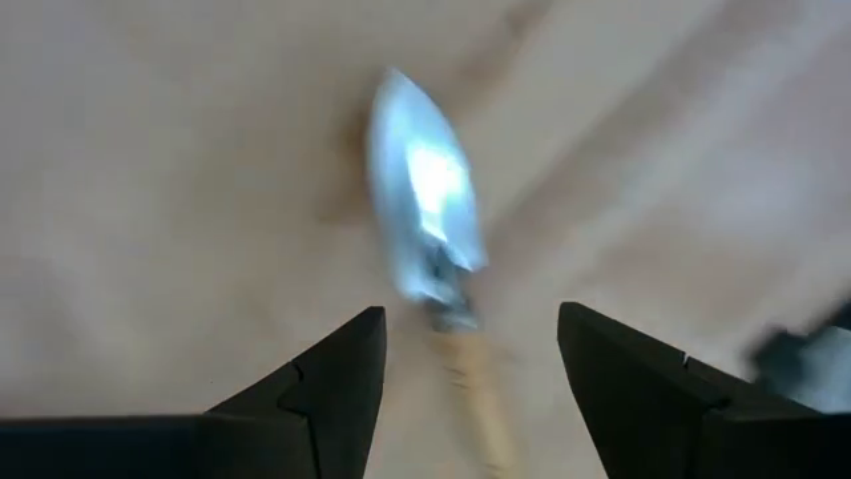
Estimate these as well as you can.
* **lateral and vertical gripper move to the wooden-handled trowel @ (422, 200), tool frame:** Left: 0.5 inches, up: 0.9 inches.
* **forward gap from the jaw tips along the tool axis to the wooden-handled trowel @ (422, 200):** 1.3 inches.
